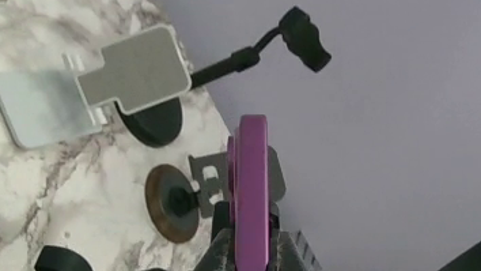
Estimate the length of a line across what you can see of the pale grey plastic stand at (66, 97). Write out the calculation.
Real size ≈ 15.7 cm
Edge pixels: (4, 117), (183, 61)
Apparent size = √((183 − 4)² + (117 − 61)²) = 188 px
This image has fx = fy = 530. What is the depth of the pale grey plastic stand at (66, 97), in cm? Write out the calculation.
Distance from the camera = focal length × real size / apparent size = 530 × 15.7 / 188 = 44.3 cm
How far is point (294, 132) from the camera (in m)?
0.83
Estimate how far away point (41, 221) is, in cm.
44.4
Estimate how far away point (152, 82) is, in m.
0.48
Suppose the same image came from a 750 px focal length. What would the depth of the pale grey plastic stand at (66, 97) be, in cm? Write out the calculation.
Distance from the camera = focal length × real size / apparent size = 750 × 15.7 / 188 = 62.6 cm
